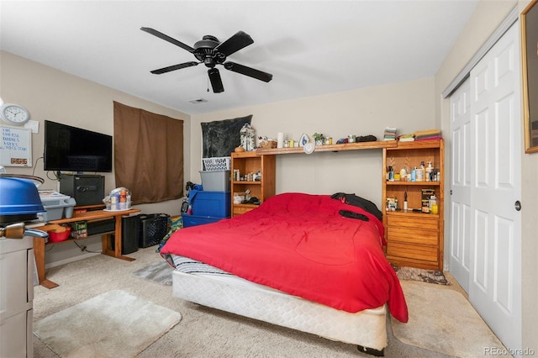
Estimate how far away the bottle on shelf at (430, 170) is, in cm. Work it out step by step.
Edges: (429, 161), (429, 181)
Physical size ≈ 26.6 cm
Apparent size = 181 − 161 = 20 px
Focal length ≈ 220 px
Distance = focal length × physical size ÷ apparent size = 220 × 26.6 ÷ 20 = 292.6 cm
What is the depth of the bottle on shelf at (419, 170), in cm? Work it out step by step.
Edges: (421, 161), (421, 181)
Physical size ≈ 26.5 cm
Apparent size = 181 − 161 = 20 px
Distance = focal length × physical size ÷ apparent size = 220 × 26.5 ÷ 20 = 291.5 cm
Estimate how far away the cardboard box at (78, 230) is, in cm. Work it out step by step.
Edges: (79, 221), (79, 239)
Physical size ≈ 21.9 cm
Apparent size = 239 − 221 = 18 px
Distance = focal length × physical size ÷ apparent size = 220 × 21.9 ÷ 18 = 267.7 cm
